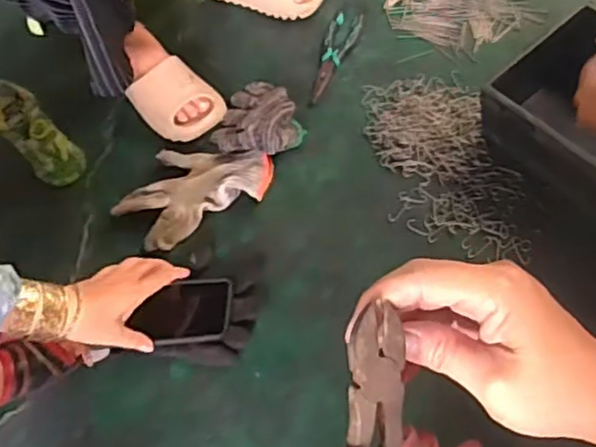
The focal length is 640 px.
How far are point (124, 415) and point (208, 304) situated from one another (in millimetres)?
166

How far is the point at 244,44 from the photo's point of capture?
3.643ft

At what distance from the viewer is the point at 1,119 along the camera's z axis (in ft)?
3.12

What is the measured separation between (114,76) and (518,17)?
0.66 m

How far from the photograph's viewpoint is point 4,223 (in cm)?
111.3

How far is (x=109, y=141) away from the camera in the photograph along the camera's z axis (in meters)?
1.08

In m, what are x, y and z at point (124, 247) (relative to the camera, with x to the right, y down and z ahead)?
(-0.229, 0.027, 0.974)

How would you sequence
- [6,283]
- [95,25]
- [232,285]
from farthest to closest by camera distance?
[232,285], [95,25], [6,283]

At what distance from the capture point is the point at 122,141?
3.465ft

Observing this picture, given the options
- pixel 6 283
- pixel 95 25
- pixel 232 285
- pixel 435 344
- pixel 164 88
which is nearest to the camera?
pixel 435 344

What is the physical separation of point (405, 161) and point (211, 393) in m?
0.41

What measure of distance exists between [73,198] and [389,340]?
0.87 m

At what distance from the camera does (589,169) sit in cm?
76.0

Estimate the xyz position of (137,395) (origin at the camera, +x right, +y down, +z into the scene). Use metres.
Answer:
(-0.179, 0.199, 0.853)

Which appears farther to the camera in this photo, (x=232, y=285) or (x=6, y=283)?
(x=232, y=285)

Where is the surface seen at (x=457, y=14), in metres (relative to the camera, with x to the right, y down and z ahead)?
(0.286, -0.379, 1.084)

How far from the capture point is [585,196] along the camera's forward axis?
793 mm

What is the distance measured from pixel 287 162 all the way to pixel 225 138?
0.325 feet

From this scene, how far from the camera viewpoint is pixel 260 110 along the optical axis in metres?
1.01

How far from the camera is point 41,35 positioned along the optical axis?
1.25 metres

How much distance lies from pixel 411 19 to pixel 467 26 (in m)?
0.10

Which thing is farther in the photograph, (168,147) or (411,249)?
(168,147)
